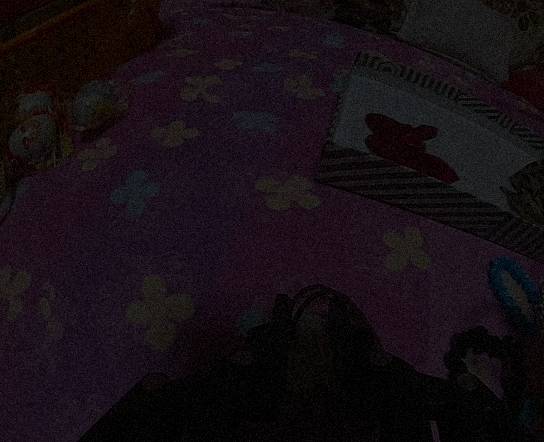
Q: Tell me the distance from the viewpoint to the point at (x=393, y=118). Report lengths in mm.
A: 250 millimetres
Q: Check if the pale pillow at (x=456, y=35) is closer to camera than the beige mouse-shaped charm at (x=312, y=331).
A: No
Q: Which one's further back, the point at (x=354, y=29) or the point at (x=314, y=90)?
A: The point at (x=354, y=29)
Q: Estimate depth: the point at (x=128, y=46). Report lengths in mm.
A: 329 millimetres
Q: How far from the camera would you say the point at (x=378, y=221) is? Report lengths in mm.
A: 190 millimetres
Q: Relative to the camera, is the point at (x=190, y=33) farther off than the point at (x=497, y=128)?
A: Yes
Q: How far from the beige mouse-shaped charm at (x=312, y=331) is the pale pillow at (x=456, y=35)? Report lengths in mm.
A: 970 millimetres
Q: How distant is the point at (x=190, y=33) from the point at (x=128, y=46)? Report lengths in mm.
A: 127 millimetres
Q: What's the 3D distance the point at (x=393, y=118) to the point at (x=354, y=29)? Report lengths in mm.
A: 463 millimetres
